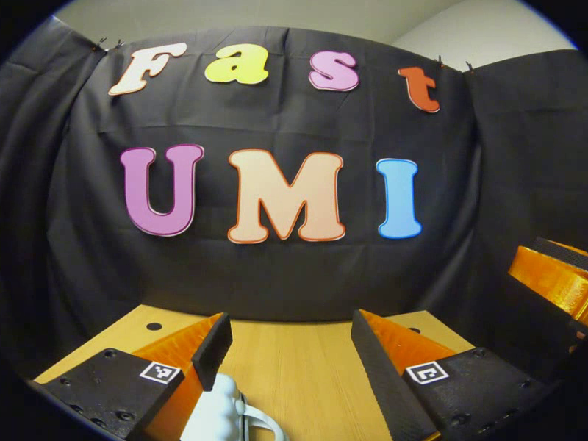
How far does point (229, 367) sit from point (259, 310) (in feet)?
0.873

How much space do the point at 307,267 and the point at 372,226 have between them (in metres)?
0.234

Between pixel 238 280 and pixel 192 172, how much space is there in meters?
0.388

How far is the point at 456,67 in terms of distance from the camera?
625mm

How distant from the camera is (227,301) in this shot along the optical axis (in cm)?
69.8

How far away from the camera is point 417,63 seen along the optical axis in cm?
62.5

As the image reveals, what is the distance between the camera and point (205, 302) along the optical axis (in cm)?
69.7

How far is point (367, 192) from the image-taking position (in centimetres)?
65.7

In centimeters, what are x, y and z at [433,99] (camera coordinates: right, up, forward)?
(51.6, 50.3, 64.7)

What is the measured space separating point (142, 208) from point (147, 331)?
43.3 centimetres

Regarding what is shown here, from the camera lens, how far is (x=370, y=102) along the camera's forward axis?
25.11 inches

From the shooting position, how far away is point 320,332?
64.7 centimetres

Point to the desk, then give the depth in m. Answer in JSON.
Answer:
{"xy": [295, 381], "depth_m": 0.422}

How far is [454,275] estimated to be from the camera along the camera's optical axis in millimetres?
723

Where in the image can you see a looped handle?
[280, 438]

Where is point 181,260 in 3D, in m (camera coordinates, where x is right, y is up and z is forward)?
(-0.349, -0.143, 0.665)
